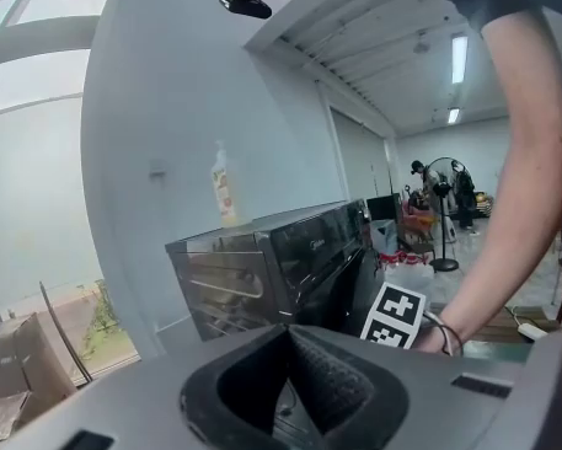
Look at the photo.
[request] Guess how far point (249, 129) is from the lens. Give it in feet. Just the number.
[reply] 4.6
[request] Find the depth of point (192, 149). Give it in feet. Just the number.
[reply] 3.5
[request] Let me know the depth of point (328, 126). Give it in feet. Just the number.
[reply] 7.6
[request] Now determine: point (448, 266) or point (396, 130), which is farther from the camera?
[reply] point (396, 130)
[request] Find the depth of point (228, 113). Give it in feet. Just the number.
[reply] 4.2
